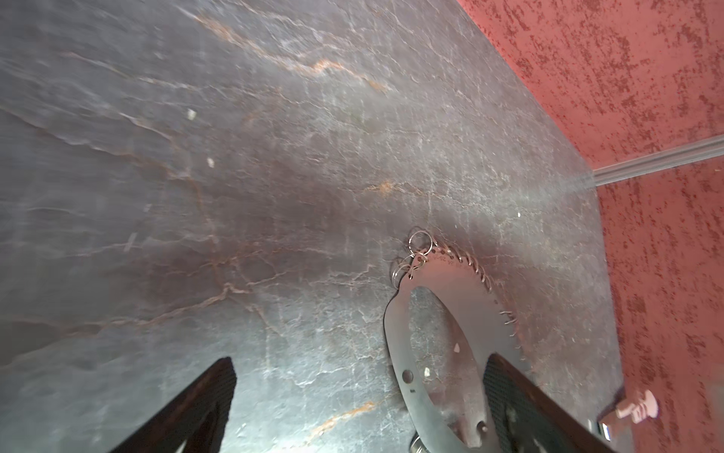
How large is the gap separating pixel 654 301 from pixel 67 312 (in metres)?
0.96

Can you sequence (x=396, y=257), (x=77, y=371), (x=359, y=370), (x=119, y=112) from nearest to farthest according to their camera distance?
(x=77, y=371) < (x=119, y=112) < (x=359, y=370) < (x=396, y=257)

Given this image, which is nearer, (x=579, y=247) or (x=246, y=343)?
(x=246, y=343)

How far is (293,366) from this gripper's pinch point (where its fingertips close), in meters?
0.09

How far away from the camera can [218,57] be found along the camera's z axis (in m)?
0.17

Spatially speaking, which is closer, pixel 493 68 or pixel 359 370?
pixel 359 370

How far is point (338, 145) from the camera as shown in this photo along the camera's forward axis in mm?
215

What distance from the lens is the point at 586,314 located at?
49.1cm

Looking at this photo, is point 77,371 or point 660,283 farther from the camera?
point 660,283

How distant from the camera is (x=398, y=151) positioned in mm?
259

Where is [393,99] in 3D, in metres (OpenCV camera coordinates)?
(0.036, -0.123, 0.268)

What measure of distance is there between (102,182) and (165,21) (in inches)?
4.00

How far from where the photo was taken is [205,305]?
0.14 m

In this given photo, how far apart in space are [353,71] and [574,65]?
50.2 cm

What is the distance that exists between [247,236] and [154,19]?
13.3 cm

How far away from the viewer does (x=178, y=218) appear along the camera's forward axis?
14.3 cm

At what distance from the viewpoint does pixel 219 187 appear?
157 millimetres

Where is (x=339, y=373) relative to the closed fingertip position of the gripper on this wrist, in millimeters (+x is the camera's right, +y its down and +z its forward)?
(-13, 48, 87)

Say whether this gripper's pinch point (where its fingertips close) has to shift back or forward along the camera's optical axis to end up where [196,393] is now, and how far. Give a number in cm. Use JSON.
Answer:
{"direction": "back", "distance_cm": 1.9}

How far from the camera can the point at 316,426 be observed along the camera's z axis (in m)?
0.17

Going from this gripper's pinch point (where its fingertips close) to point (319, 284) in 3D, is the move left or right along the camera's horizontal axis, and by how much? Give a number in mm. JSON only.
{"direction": "left", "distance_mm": 28}

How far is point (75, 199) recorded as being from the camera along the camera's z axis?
12.0 cm

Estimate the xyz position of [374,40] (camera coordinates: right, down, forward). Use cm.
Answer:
(1.6, -18.0, 26.7)

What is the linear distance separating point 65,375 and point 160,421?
3.44 inches

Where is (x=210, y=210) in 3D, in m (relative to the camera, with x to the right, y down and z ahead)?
(-0.089, -0.008, 0.152)

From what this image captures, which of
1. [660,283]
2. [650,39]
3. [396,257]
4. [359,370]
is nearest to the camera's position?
[359,370]

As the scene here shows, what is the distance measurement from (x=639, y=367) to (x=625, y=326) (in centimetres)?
8.3
